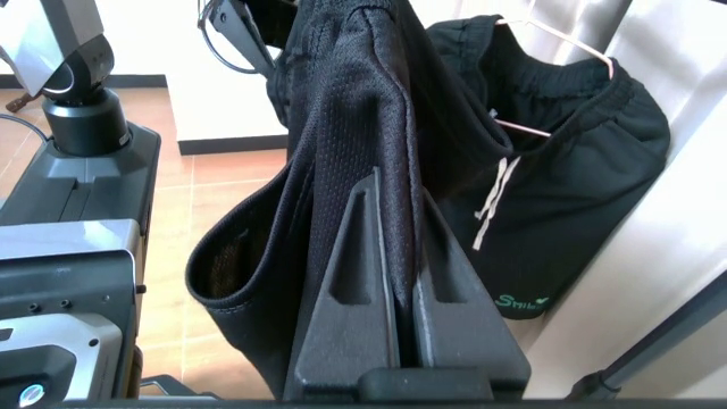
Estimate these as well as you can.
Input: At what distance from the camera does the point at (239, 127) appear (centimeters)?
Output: I'd estimate 178.6 cm.
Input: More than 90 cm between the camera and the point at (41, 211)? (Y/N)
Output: N
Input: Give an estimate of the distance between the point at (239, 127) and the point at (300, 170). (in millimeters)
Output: About 1797 mm.
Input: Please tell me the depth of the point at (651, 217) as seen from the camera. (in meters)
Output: Approximately 0.469 m.
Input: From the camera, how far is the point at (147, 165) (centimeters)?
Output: 50.2 cm.
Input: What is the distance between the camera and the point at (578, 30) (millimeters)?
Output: 511 mm.
